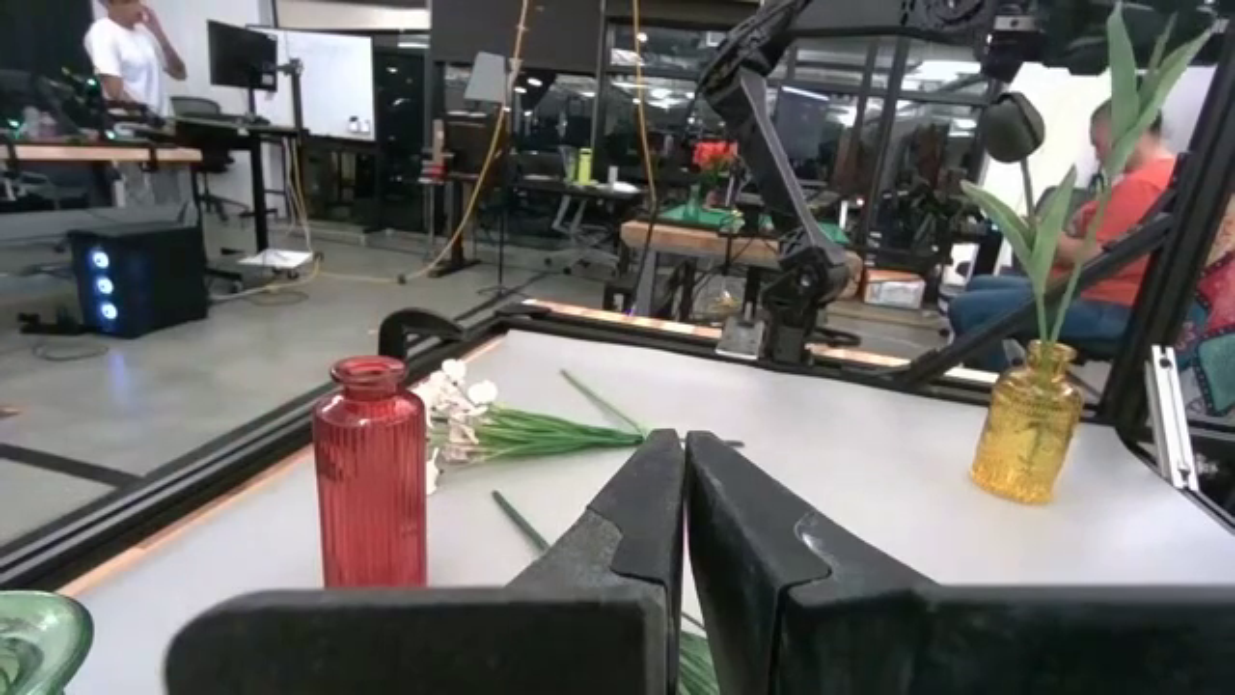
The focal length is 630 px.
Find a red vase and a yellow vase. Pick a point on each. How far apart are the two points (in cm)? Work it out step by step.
Red vase: at (371, 416), depth ~ 28.7 cm
Yellow vase: at (1035, 398), depth ~ 49.8 cm
Offset in the image plane ~ 44.6 cm
Depth offset = 49.8 - 28.7 = 21.1 cm
Total distance = sqrt(offset in the image plane**2 + depth offset**2) = sqrt(44.6**2 + 21.1**2) = 49.3 cm
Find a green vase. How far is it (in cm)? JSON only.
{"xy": [45, 618], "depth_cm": 13.8}
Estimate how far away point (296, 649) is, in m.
0.036
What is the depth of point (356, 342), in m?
3.209
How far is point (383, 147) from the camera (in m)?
5.031
